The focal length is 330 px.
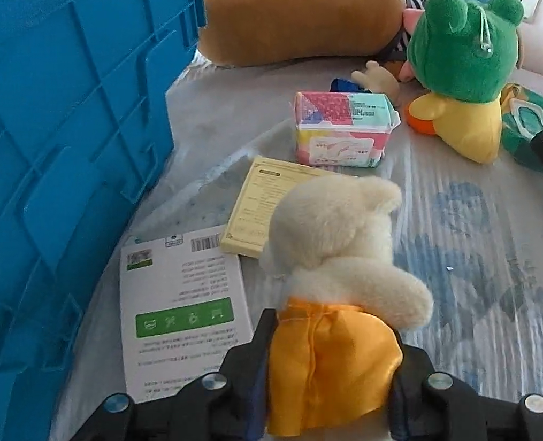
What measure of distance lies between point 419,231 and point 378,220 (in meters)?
0.180

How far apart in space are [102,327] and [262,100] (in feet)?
1.004

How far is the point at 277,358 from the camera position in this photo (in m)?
0.090

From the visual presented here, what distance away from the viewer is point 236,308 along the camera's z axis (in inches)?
9.66

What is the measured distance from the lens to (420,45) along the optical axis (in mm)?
251

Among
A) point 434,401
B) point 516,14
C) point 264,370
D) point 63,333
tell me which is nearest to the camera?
point 434,401

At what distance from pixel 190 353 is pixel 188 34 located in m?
0.241

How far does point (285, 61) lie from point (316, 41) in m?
0.065

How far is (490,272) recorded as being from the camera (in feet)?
0.814

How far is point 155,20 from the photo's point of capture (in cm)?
18.0

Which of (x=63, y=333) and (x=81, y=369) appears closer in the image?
(x=63, y=333)

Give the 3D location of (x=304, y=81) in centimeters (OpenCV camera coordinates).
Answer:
(3.8, -18.4, 40.8)

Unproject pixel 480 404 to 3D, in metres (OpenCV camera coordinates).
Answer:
(0.049, 0.045, 0.059)

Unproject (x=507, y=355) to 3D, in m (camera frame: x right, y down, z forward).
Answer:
(0.193, 0.113, 0.207)

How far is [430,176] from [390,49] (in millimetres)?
208

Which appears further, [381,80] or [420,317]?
[381,80]

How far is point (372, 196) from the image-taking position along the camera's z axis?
125 millimetres

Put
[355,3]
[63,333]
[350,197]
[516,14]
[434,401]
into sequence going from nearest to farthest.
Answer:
[434,401] → [350,197] → [63,333] → [516,14] → [355,3]

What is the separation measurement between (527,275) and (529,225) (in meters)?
0.062

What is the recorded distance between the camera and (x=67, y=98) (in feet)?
0.438

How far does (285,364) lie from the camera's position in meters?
0.087

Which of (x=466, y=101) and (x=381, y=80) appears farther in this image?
(x=381, y=80)

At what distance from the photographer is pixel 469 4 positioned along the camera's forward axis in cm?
21.6
